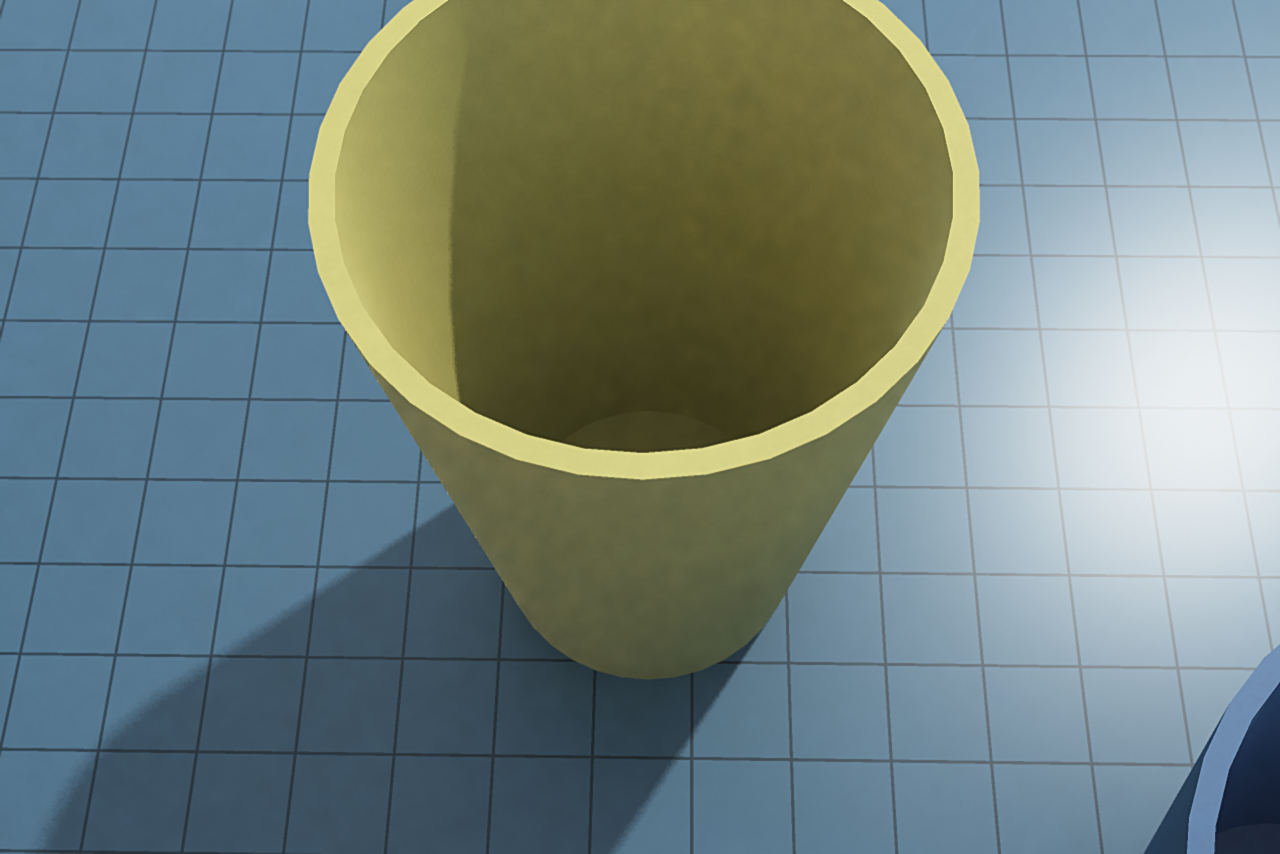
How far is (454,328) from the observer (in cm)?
21.9

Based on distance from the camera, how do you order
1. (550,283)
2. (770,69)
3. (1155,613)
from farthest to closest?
(1155,613) → (550,283) → (770,69)

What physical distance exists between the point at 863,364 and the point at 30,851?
6.35 inches

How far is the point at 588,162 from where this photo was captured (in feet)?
0.71

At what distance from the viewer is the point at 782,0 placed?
18.6cm

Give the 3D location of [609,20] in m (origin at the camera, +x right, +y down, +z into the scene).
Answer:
(-0.004, -0.054, 0.195)

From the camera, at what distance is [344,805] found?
24.9 centimetres

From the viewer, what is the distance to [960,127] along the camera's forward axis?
0.17 m

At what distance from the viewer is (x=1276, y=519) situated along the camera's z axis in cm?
27.1

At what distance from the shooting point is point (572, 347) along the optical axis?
254mm

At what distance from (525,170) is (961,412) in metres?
0.11

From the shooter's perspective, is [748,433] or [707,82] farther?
[748,433]

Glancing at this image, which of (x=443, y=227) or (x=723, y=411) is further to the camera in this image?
(x=723, y=411)

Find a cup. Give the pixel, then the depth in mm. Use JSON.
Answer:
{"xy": [644, 286], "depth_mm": 245}

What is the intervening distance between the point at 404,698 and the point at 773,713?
6.5cm

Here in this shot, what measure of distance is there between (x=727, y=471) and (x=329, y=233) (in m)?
0.05

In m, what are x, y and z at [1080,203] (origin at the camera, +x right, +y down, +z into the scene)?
(0.091, -0.046, 0.302)

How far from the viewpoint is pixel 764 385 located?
0.25 meters
